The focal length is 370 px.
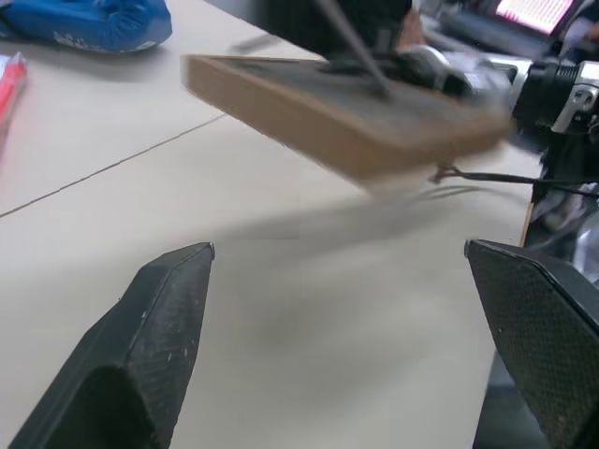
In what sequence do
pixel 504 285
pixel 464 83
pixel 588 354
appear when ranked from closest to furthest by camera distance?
pixel 588 354 < pixel 504 285 < pixel 464 83

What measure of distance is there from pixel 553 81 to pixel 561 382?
328mm

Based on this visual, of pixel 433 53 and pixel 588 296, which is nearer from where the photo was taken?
pixel 588 296

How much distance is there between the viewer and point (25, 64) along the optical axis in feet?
1.18

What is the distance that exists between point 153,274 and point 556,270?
3.11 inches

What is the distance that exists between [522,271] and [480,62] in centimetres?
27.0

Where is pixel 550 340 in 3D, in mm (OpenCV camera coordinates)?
(46, 21, 67)

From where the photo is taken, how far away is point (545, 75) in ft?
1.00

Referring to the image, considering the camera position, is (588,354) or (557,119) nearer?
(588,354)

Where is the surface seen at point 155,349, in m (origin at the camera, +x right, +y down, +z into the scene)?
(-0.025, 0.021, 0.063)

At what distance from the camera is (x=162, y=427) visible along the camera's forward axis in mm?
64

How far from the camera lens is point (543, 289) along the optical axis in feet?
0.23

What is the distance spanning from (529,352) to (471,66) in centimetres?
26.3

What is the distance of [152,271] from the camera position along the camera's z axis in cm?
7.4

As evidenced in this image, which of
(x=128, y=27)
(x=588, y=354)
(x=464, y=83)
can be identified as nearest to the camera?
(x=588, y=354)

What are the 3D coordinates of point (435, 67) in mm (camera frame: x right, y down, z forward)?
(98, -114, 263)

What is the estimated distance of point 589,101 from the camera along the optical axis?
0.30 metres

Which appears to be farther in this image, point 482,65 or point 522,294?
point 482,65

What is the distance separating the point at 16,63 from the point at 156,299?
0.40 metres

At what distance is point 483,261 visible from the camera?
9.3cm

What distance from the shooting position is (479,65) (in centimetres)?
28.3

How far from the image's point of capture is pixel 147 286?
2.71 inches

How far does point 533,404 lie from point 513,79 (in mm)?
315
